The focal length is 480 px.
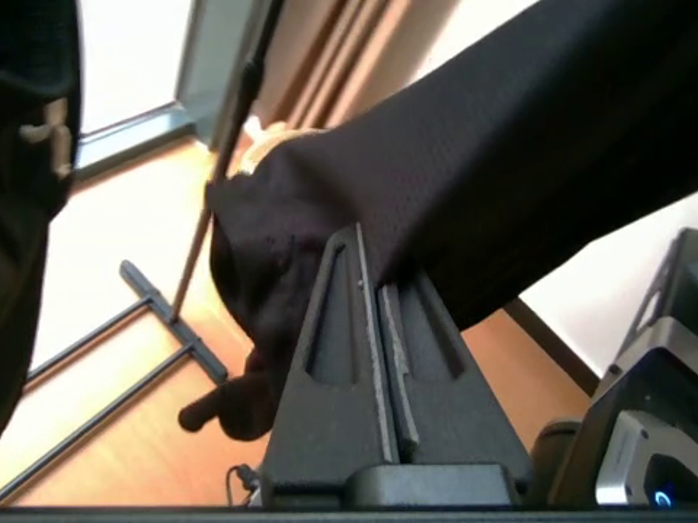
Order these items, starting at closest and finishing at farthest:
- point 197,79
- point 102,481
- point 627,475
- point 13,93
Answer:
1. point 13,93
2. point 627,475
3. point 102,481
4. point 197,79

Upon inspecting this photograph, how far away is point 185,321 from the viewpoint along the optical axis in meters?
1.208

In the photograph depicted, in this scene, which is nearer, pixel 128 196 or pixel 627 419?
pixel 627 419

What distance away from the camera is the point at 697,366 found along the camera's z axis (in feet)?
1.600

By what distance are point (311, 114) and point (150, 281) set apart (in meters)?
0.721

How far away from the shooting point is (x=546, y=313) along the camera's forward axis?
5.495 feet

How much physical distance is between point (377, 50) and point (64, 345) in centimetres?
108.2

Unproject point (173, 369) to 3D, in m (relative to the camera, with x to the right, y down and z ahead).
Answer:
(-0.433, 0.268, 1.147)

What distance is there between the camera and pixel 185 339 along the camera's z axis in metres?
1.183

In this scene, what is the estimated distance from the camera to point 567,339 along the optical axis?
5.507 ft

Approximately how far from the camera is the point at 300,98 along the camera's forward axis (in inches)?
59.21

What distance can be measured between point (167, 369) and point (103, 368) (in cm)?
14.4

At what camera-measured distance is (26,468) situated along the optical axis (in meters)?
0.925

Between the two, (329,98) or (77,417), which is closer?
(77,417)

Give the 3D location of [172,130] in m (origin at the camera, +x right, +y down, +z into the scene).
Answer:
(-0.537, -0.401, 1.412)

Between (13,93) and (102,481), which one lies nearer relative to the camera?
(13,93)

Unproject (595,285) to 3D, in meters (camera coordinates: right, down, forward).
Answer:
(0.779, 0.076, 1.508)

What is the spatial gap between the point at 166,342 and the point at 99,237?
1.111 feet

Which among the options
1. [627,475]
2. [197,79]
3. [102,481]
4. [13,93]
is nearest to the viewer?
[13,93]

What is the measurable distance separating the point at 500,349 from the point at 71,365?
51.37 inches

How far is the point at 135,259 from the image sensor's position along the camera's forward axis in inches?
48.65

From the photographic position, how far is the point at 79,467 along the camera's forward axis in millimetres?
965

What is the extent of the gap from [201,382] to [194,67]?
868 mm
